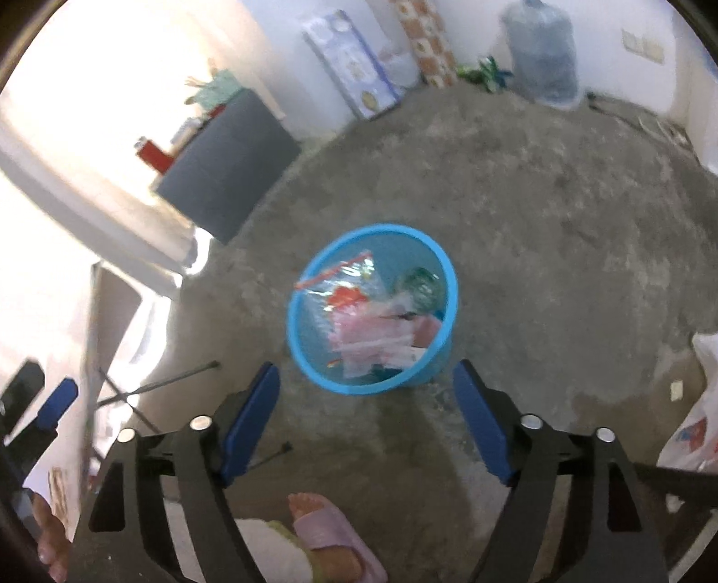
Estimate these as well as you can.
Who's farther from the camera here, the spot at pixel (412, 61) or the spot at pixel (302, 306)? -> The farther one is the spot at pixel (412, 61).
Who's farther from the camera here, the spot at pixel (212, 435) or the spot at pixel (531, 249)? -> The farther one is the spot at pixel (531, 249).
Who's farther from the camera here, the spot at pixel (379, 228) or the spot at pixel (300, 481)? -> The farther one is the spot at pixel (300, 481).
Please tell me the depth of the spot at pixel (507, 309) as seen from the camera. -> Around 47.1 centimeters.
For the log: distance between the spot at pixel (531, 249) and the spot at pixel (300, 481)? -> roughly 68.6 centimeters
